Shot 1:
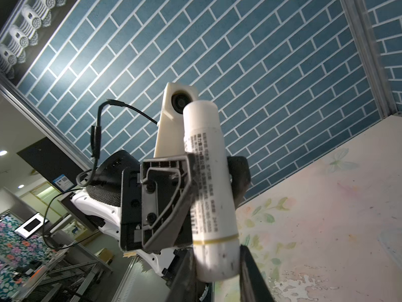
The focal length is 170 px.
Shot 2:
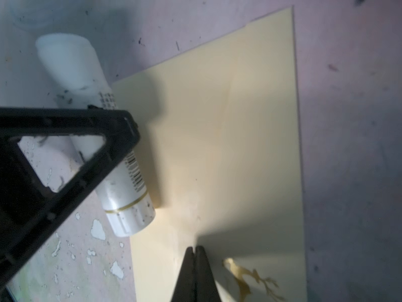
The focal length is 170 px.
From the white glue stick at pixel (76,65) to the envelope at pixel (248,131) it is 8.2 centimeters.
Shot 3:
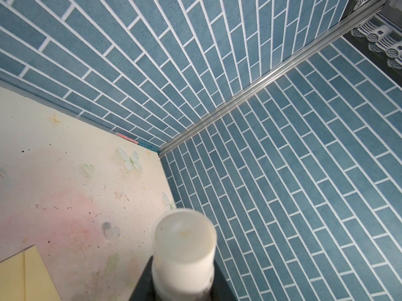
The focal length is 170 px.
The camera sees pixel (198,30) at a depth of 46.1 centimeters.
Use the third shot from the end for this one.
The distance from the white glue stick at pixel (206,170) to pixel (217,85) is 54.7 centimeters.
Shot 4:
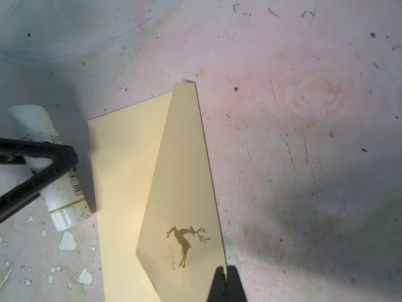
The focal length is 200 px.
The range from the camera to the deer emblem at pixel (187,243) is 14.9 centimeters.
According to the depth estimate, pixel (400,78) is 11.3 centimeters from the camera.
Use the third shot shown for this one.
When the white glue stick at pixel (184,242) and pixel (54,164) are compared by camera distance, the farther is pixel (54,164).
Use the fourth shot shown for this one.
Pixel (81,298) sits 18.2 centimeters from the camera.
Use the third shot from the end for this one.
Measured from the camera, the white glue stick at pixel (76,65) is 7.4 centimeters away.
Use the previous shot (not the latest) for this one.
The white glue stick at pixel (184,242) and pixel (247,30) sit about 60.6 centimeters from each other.
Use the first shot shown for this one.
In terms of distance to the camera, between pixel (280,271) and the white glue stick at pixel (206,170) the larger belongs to pixel (280,271).
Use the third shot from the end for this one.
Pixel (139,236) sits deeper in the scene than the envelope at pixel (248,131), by 3.8 centimeters.
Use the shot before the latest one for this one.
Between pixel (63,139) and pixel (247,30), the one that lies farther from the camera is pixel (247,30).
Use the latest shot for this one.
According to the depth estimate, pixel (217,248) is 14.1 centimeters from the camera.
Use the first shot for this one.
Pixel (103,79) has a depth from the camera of 62.9 centimeters.
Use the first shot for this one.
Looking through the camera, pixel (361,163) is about 44.4 centimeters away.
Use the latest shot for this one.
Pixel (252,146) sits 14.2 centimeters from the camera.
